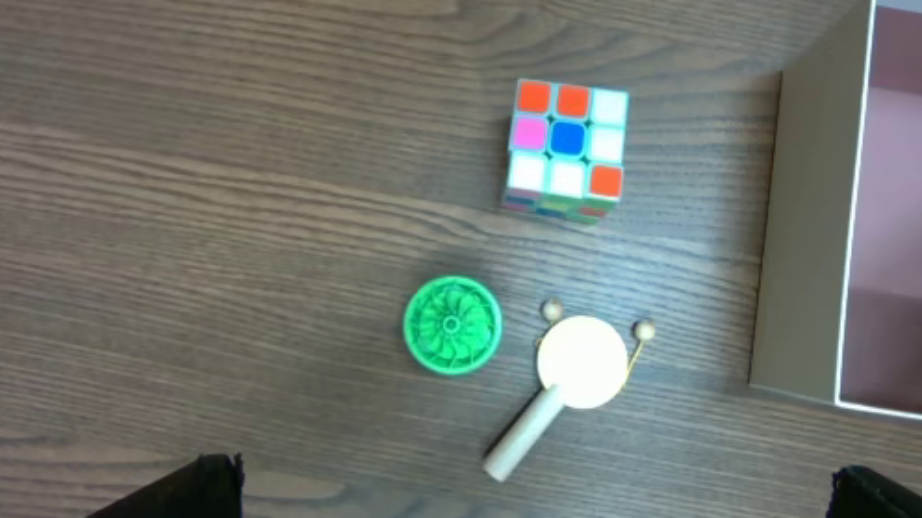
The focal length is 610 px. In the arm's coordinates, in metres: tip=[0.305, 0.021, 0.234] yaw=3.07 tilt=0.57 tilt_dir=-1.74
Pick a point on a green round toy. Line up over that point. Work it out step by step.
Green round toy: pixel (451, 314)
Where the gripper would land: (506, 381)
Error right in the picture: about -0.031 m
Error up in the picture: about 0.036 m
Picture right, in the arm's axes = (cos(yaw), sin(yaw)) = (cos(3.07), sin(3.07)) = (-0.997, 0.072)
Picture up, in the arm's axes = (-sin(yaw), cos(yaw)) = (-0.072, -0.997)
Move = error right * picture right + error up * picture up = -0.031 * (-0.997, 0.072) + 0.036 * (-0.072, -0.997) = (0.028, -0.038) m
Goal = tip + move = (0.305, 0.021) + (0.028, -0.038) = (0.333, -0.017) m
Length of the move = sqrt(0.028^2 + (-0.038)^2) = 0.047 m
Lined up before moving (within 0.02 m)? 0.047 >= 0.02, so no
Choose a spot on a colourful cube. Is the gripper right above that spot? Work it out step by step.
Colourful cube: pixel (566, 140)
Where the gripper would land: (506, 381)
Error right in the picture: about 0.025 m
Error up in the picture: about 0.120 m
Picture right, in the arm's axes = (cos(yaw), sin(yaw)) = (cos(3.07), sin(3.07)) = (-0.997, 0.072)
Picture up, in the arm's axes = (-sin(yaw), cos(yaw)) = (-0.072, -0.997)
Move = error right * picture right + error up * picture up = 0.025 * (-0.997, 0.072) + 0.120 * (-0.072, -0.997) = (-0.034, -0.118) m
Goal = tip + move = (0.305, 0.021) + (-0.034, -0.118) = (0.271, -0.097) m
Length of the move = sqrt((-0.034)^2 + (-0.118)^2) = 0.123 m
Lined up (within 0.02 m)? 0.123 >= 0.02, so no
